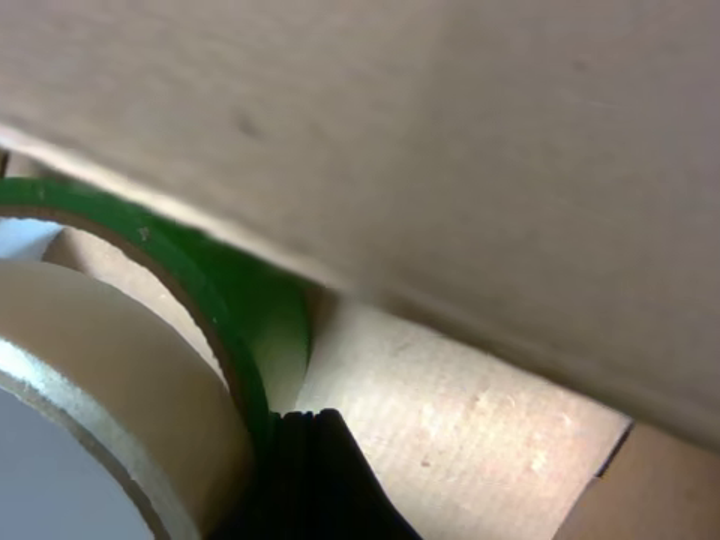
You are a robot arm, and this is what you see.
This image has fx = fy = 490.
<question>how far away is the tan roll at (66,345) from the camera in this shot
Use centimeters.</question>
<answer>6.5 centimeters</answer>
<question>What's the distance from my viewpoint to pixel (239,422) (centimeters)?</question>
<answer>8.5 centimeters</answer>
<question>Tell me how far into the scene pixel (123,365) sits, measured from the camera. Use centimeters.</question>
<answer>6.9 centimeters</answer>
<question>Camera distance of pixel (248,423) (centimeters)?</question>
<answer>8.8 centimeters</answer>
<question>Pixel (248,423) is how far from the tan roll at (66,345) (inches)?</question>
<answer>1.4 inches</answer>
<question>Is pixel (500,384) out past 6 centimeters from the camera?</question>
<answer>yes</answer>
